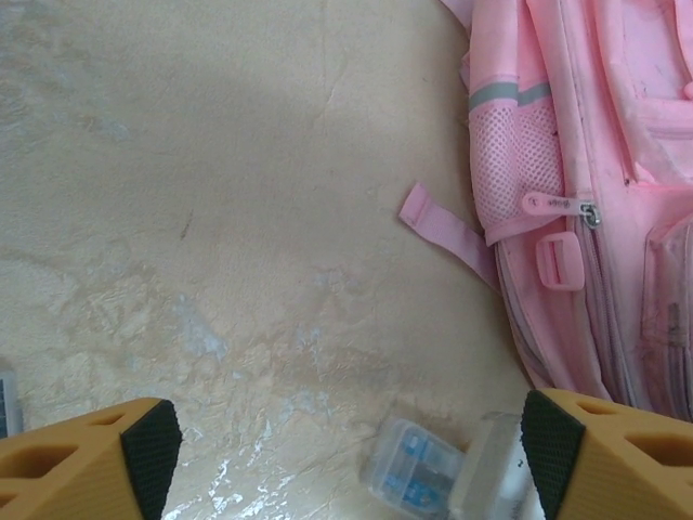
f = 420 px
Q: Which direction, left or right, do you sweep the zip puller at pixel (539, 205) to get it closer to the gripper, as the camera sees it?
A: left
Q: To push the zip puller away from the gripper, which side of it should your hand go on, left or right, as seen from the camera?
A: left
